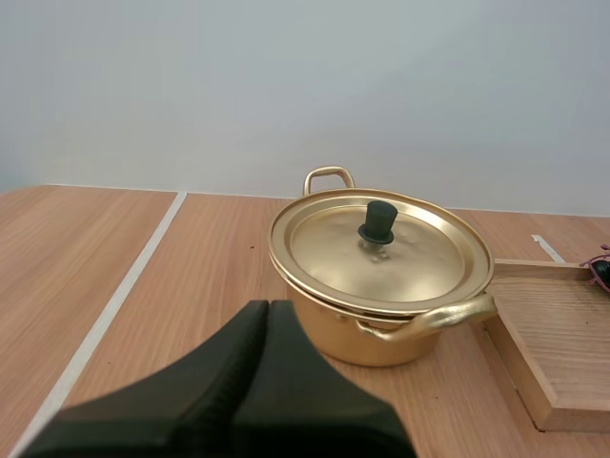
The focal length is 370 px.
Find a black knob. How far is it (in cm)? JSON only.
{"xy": [376, 231], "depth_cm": 27.7}
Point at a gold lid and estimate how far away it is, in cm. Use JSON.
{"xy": [437, 262], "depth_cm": 26.6}
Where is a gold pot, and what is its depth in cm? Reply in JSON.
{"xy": [382, 269], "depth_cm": 25.5}
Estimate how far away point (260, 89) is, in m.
0.423
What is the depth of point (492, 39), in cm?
39.5
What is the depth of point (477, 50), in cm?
40.1
